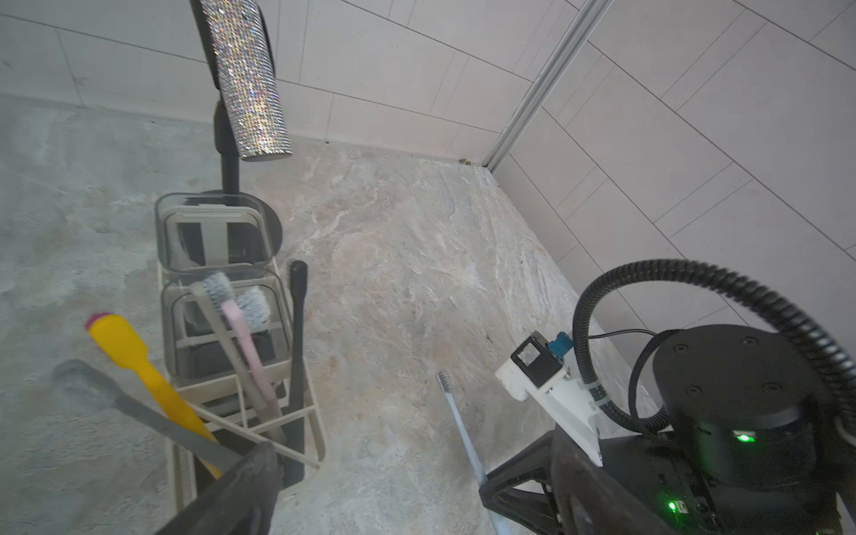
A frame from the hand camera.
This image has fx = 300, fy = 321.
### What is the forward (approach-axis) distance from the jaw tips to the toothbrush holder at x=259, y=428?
about 0.058 m

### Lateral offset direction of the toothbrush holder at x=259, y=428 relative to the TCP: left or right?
left

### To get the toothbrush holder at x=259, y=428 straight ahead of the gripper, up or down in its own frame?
down

